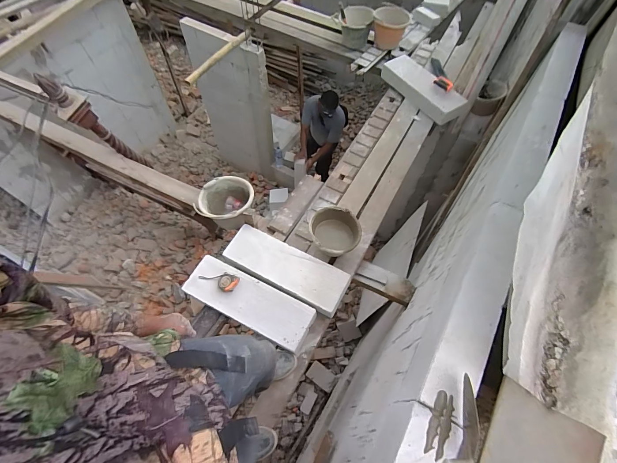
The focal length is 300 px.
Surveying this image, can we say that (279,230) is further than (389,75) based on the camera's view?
No

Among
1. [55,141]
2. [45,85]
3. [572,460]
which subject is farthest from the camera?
[55,141]

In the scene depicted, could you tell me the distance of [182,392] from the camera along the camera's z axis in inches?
14.84

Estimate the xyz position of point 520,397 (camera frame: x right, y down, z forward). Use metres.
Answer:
(0.413, 0.323, 0.590)

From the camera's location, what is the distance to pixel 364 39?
8.176 ft

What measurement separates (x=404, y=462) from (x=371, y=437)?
0.29m

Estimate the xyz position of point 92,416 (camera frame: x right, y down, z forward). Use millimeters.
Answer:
(-190, 163, 266)

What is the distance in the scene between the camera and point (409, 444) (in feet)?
1.91

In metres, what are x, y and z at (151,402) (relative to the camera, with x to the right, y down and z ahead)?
(-0.175, 0.190, 0.337)

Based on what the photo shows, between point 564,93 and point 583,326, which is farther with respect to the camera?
point 564,93

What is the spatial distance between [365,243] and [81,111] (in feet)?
5.60

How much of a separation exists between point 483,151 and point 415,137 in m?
0.43

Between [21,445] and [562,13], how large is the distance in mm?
2015

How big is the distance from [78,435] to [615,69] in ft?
7.17

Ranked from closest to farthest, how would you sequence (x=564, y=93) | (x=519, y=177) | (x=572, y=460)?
(x=572, y=460) < (x=519, y=177) < (x=564, y=93)

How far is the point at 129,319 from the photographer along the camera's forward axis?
1.857 feet

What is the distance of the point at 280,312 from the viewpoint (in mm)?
1339

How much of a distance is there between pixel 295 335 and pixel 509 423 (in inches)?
33.41

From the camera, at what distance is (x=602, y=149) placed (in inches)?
44.90

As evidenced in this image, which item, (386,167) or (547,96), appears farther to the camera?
(386,167)

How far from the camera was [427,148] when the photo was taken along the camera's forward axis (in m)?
2.49

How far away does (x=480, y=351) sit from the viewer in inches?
26.53

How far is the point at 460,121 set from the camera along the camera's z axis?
218.9cm
